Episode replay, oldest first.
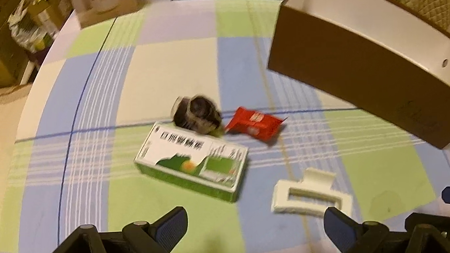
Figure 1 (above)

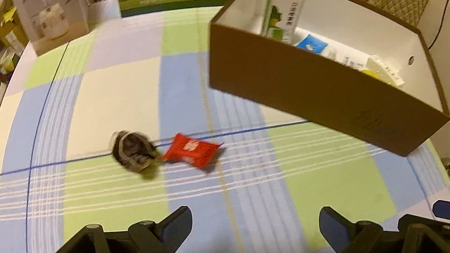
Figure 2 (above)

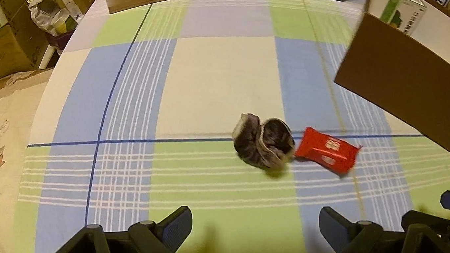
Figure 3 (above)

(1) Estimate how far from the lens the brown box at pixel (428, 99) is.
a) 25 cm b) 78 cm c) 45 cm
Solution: a
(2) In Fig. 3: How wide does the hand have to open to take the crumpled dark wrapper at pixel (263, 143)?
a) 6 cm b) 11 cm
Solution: a
